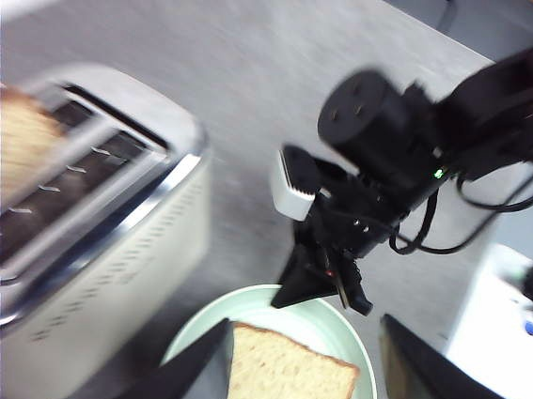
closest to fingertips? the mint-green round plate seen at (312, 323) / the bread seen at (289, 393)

It's the bread.

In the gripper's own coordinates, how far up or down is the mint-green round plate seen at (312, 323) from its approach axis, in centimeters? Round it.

Move 17cm down.

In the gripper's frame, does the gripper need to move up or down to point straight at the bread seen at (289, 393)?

It's down in the gripper's frame.

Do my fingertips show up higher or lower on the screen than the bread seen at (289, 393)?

The fingertips are higher in the photo.

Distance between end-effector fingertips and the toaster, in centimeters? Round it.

Something like 22cm.

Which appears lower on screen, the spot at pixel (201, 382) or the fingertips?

The spot at pixel (201, 382) is lower in the photo.

